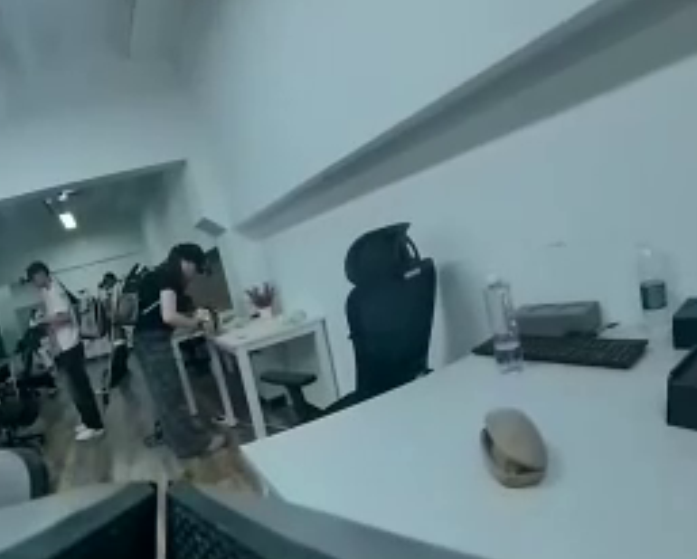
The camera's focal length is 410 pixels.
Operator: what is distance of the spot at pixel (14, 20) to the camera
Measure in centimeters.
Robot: 180.2 cm.
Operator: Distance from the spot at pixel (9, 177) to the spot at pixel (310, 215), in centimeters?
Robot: 220.4 cm.
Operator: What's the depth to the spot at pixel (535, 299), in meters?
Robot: 1.364 m.
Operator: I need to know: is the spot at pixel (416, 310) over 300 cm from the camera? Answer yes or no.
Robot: No.
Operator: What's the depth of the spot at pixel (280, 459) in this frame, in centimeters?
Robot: 79.3 cm.
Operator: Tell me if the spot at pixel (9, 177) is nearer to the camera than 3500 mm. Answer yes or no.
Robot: Yes.
